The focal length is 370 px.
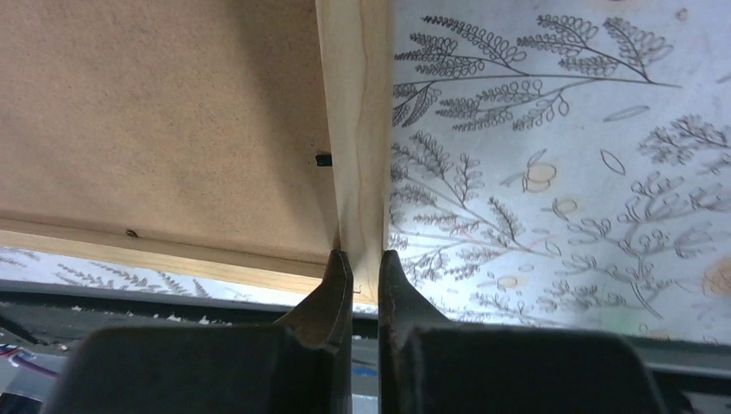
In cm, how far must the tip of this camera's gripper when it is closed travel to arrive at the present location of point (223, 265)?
7.6

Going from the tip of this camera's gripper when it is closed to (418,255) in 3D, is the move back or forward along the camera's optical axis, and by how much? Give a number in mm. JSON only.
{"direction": "forward", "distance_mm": 25}

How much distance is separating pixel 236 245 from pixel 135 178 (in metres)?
0.051

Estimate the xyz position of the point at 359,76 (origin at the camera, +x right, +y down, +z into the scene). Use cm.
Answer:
(-0.3, -3.8, 10.5)

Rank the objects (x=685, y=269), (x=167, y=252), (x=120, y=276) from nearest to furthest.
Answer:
(x=685, y=269) < (x=167, y=252) < (x=120, y=276)

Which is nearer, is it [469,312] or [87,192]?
[87,192]

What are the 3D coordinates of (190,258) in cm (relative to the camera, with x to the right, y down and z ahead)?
(-8.7, 2.3, 18.0)

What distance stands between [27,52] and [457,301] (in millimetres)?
202

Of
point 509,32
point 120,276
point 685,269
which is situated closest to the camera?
point 509,32

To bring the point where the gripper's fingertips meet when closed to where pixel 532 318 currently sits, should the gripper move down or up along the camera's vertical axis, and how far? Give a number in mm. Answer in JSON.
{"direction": "down", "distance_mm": 40}

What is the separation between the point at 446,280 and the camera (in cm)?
18.7

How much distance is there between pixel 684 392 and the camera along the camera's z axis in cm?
21.7

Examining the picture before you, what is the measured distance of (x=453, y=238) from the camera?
0.161 meters

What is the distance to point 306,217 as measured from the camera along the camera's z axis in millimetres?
154

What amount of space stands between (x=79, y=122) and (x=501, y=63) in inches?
5.79

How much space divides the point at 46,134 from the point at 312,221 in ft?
0.354

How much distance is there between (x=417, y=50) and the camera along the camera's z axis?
0.339 feet

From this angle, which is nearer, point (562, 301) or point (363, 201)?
point (363, 201)

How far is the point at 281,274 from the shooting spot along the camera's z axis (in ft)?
0.579

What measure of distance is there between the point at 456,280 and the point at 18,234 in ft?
0.739

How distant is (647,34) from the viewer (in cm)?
9.1

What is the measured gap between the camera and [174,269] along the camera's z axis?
0.191 meters

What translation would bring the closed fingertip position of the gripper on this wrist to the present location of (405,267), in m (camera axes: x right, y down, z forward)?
(0.019, 0.009, 0.034)

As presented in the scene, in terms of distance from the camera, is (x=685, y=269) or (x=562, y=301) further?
(x=562, y=301)

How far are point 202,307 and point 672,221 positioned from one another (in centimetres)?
26.8

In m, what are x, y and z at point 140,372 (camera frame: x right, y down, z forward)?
(-0.019, 0.013, 0.031)

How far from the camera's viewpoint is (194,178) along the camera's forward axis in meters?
0.148
